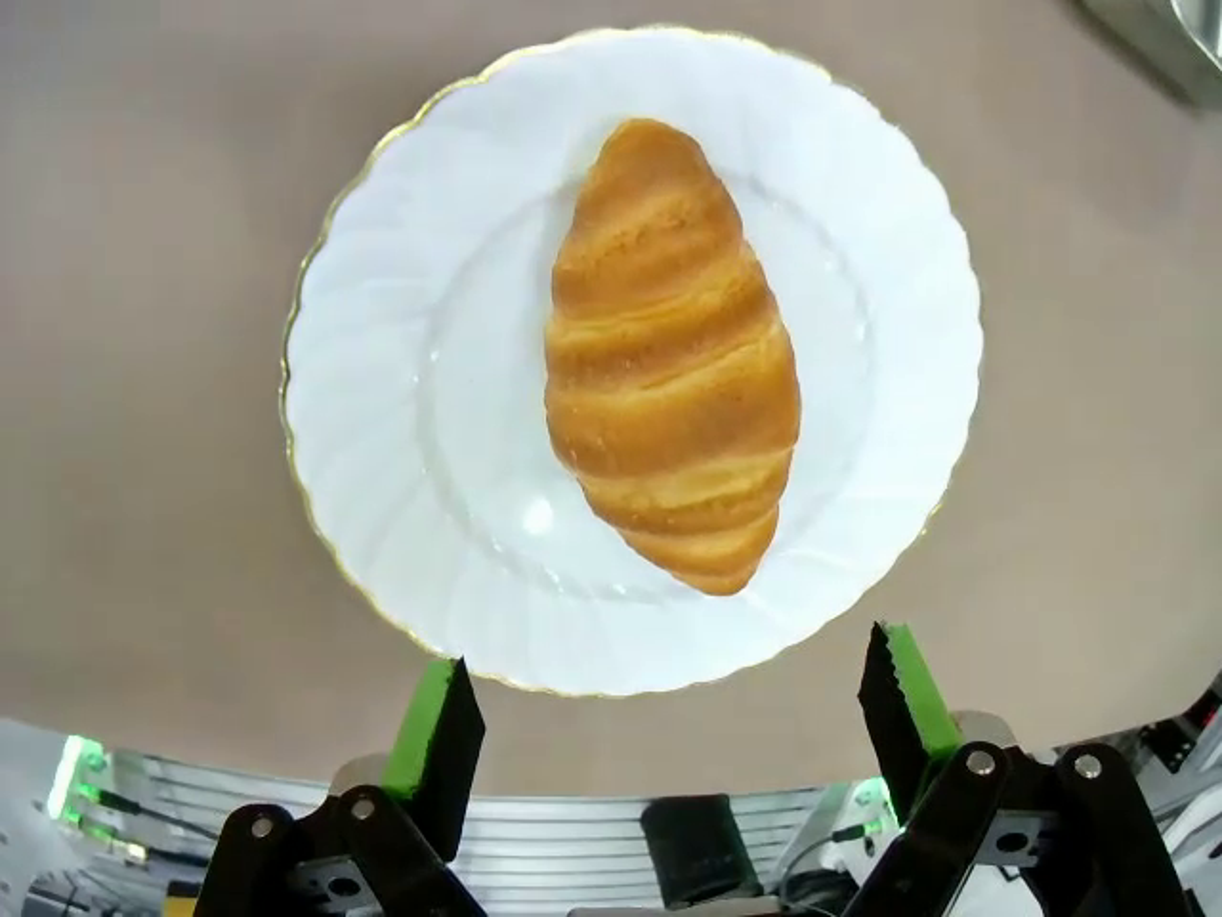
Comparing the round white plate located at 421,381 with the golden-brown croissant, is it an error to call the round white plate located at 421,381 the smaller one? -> yes
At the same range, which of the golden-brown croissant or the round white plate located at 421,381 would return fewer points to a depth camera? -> the golden-brown croissant
